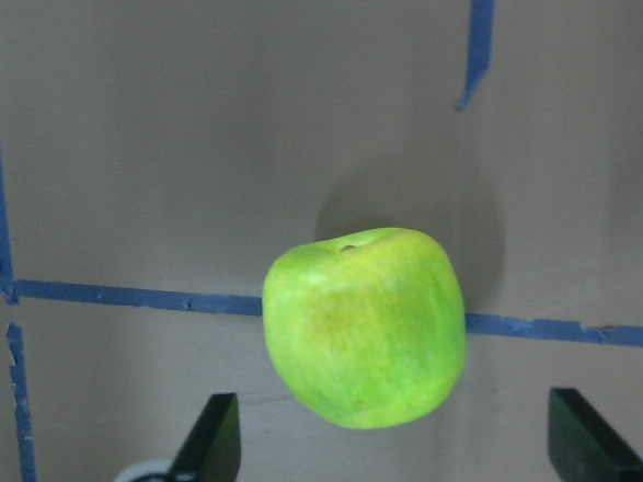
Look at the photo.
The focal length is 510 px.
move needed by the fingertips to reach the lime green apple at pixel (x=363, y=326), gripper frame Head 0.8 centimeters left, 1.5 centimeters up and 2.8 centimeters forward.
